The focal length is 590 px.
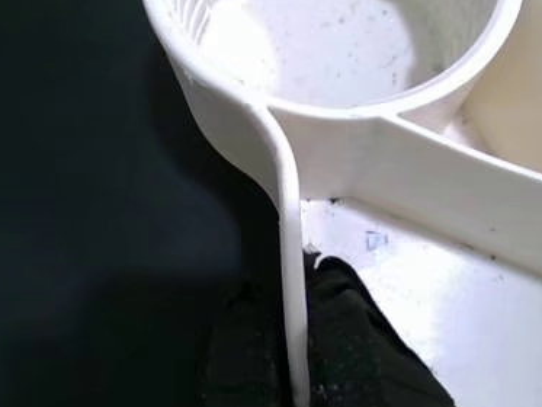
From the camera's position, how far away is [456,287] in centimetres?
13.5

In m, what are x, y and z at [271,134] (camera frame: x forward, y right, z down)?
(0.094, 0.000, -0.011)

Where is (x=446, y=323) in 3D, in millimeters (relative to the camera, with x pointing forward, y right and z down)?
(132, 39, 27)

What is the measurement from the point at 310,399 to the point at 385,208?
7.5 centimetres

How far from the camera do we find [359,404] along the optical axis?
64mm

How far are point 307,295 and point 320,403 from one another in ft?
0.060

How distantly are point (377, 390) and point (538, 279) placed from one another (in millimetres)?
88

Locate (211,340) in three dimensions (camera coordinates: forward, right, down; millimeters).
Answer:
(76, -8, 18)

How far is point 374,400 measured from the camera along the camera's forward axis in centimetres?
6.4

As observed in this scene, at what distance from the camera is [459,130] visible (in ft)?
0.511

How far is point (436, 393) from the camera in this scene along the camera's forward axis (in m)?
0.069

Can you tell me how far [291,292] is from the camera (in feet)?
0.268

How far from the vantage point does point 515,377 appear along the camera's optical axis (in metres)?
0.131

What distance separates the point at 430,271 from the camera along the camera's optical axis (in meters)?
0.135

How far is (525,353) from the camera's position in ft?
0.435

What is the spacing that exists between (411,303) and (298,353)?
6.1 centimetres

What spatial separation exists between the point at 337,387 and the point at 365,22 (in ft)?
0.404
